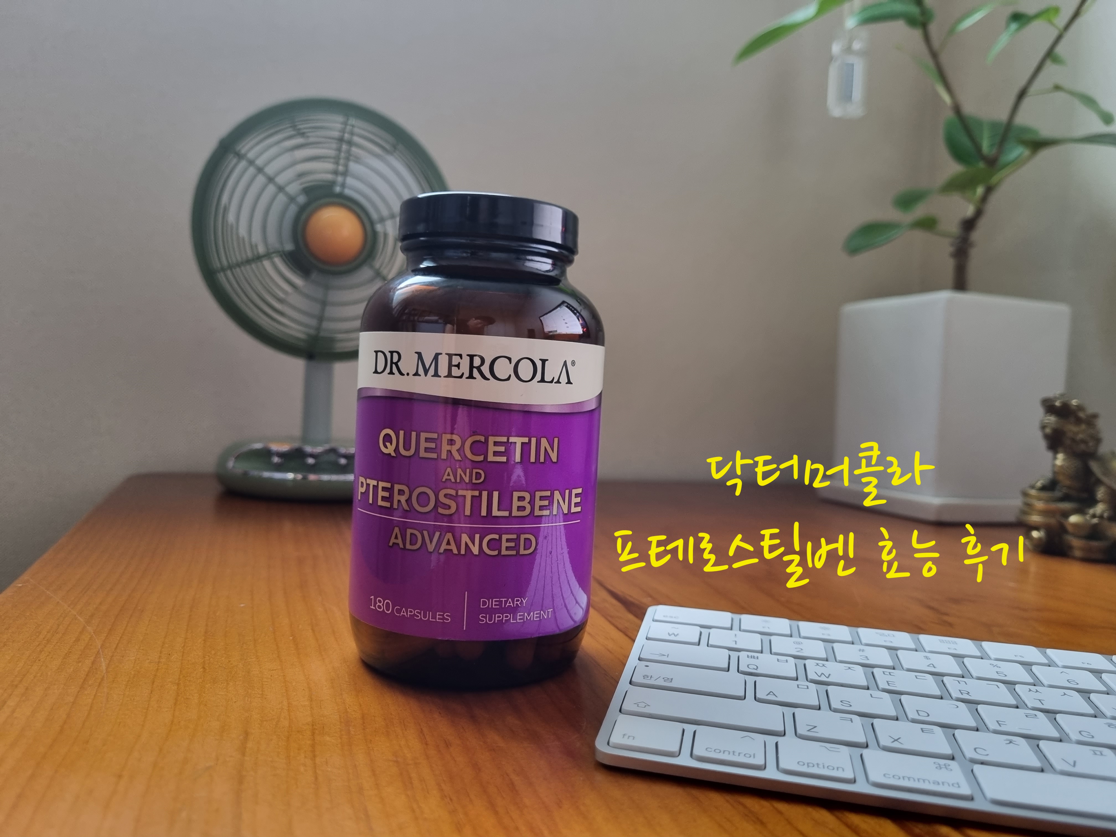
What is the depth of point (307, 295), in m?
0.55
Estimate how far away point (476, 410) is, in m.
0.23
